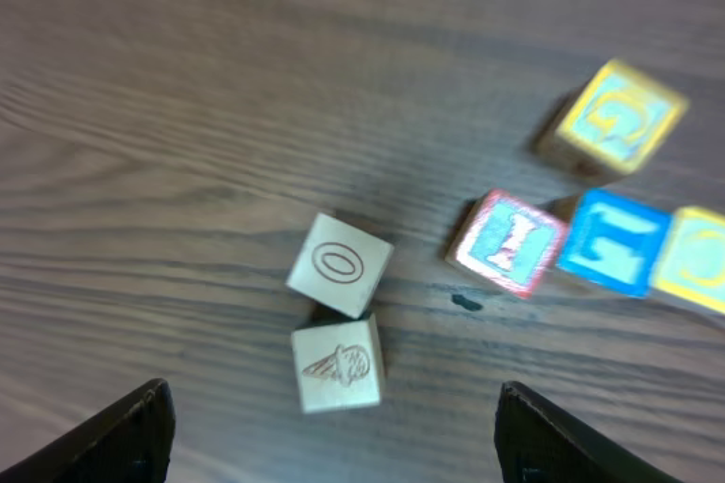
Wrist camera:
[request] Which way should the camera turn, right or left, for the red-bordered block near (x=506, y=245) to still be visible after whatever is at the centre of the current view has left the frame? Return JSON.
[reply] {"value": "right"}
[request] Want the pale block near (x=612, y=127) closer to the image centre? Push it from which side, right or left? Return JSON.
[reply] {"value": "right"}
